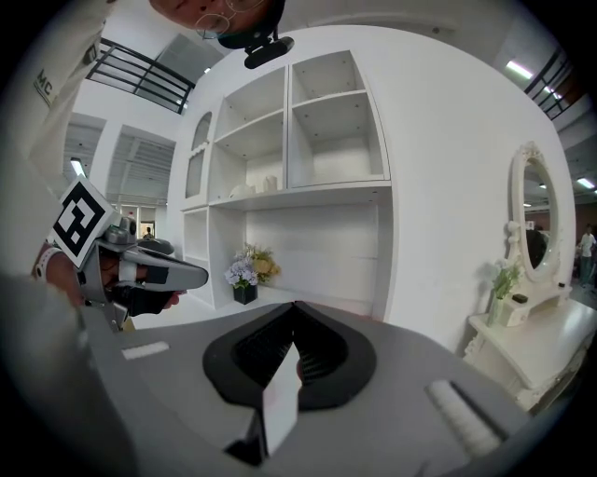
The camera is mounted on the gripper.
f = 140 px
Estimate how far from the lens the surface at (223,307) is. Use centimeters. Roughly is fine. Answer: Maybe 62 centimeters.
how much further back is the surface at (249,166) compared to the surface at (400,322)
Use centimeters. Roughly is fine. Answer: The surface at (249,166) sits 27 centimeters further back.
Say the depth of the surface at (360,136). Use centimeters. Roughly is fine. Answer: That's 52 centimeters.
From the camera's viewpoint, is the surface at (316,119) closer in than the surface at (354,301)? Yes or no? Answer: yes
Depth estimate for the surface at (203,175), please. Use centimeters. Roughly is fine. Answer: 57 centimeters, roughly.
